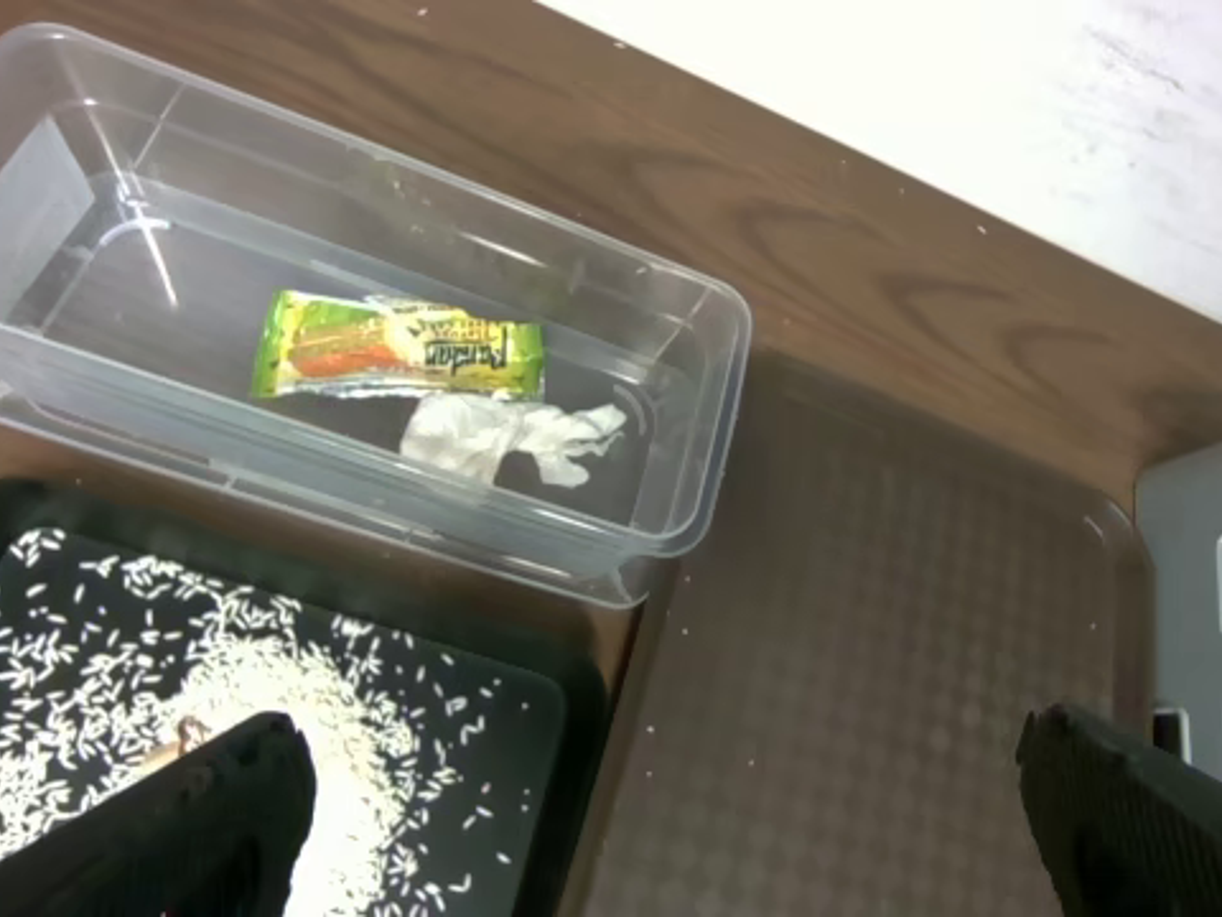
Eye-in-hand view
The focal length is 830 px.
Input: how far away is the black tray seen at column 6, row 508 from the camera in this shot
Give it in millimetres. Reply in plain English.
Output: The distance between the lens and the black tray seen at column 6, row 508 is 346 mm.
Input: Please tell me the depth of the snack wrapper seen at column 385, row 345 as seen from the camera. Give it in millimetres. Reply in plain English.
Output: The depth of the snack wrapper seen at column 385, row 345 is 409 mm.
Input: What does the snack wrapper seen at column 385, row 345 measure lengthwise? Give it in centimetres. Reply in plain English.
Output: From one end to the other, the snack wrapper seen at column 385, row 345 is roughly 13.2 cm.
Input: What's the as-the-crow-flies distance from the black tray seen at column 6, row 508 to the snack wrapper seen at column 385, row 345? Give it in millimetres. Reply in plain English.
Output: Going straight from the black tray seen at column 6, row 508 to the snack wrapper seen at column 385, row 345 covers 172 mm.
